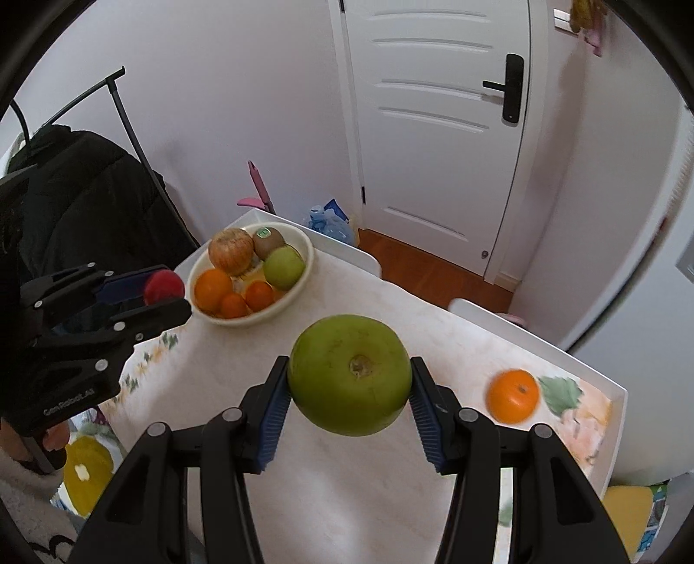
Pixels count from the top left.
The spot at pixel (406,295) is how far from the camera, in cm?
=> about 33.6 cm
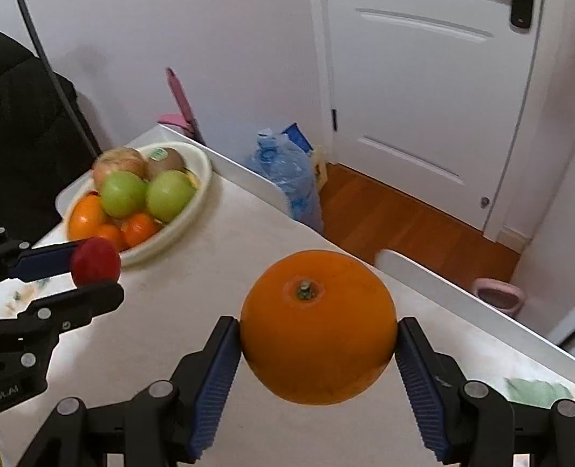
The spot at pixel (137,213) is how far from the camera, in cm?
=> about 32.1 cm
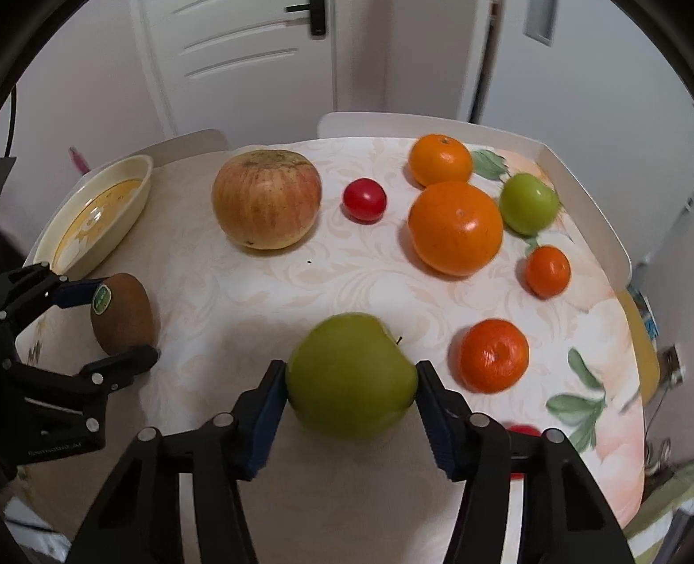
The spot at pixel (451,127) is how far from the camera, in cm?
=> about 24.4 cm
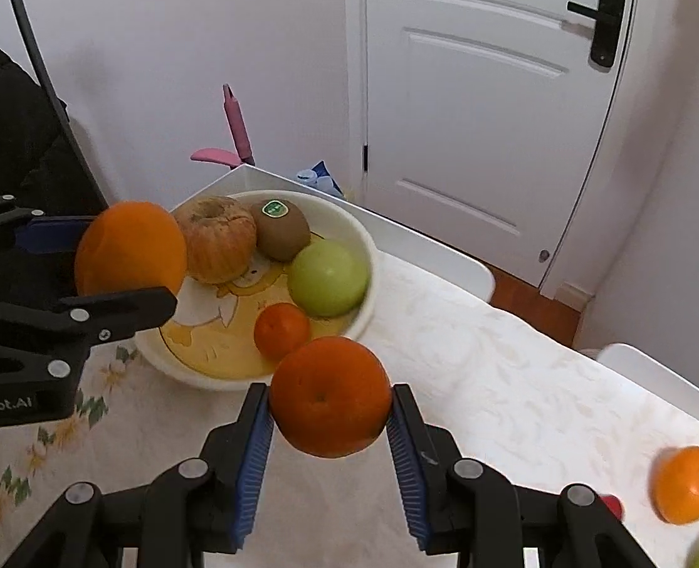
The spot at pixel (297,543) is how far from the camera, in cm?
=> about 18.4 cm
